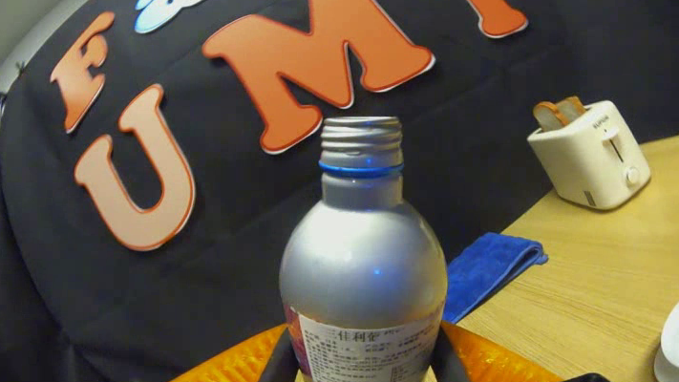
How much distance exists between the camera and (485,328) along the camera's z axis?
28.6cm

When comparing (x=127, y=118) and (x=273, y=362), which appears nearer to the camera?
(x=273, y=362)

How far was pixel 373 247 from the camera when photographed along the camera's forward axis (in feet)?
0.289

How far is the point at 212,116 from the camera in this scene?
488mm

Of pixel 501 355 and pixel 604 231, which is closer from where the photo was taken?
pixel 501 355

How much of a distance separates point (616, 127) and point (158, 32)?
0.874 m

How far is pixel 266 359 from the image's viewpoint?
0.103 m

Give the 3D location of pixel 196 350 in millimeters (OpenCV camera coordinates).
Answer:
(-302, 370, 500)

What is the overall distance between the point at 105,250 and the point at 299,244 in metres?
0.628

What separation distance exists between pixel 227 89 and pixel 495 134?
1.651ft

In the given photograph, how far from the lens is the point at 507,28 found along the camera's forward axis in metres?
0.468

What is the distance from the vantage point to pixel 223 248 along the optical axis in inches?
19.52

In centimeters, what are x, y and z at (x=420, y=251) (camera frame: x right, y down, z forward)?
(2.5, 2.2, 9.2)

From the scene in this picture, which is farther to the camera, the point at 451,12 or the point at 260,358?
the point at 451,12

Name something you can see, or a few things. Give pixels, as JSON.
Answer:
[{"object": "silver water bottle", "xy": [363, 295]}]

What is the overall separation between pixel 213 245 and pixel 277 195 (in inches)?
6.09

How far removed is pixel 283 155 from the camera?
0.495 m

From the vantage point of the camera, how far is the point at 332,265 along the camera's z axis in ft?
0.288
